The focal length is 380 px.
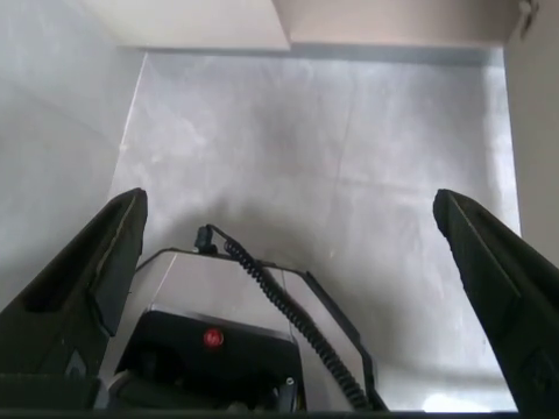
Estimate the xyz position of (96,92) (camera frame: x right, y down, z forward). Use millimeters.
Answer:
(-415, -265, 840)

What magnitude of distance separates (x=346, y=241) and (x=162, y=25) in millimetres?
540

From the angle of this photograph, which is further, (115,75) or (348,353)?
(115,75)

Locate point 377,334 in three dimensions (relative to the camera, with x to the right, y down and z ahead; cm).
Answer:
(17.7, 22.6, 69.2)

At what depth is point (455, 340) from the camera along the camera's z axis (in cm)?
66.1

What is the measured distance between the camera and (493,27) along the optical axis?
0.614 meters

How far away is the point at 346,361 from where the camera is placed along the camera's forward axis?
1.686ft

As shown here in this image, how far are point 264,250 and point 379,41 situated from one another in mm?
439

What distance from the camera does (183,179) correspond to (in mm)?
837

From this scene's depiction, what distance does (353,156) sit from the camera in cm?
76.0

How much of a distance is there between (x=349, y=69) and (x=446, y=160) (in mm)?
270

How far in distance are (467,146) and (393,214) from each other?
18.4cm

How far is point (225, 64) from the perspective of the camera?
0.858 metres

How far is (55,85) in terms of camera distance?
0.741m

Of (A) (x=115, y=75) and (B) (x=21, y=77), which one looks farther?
(A) (x=115, y=75)

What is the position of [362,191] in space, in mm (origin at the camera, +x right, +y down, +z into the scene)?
(160, -35, 743)

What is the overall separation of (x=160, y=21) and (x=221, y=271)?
0.480 metres

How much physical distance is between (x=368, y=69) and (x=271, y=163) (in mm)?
276

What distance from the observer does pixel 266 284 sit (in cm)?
54.4

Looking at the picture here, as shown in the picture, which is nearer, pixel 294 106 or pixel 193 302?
pixel 193 302

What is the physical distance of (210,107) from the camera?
85.1 cm
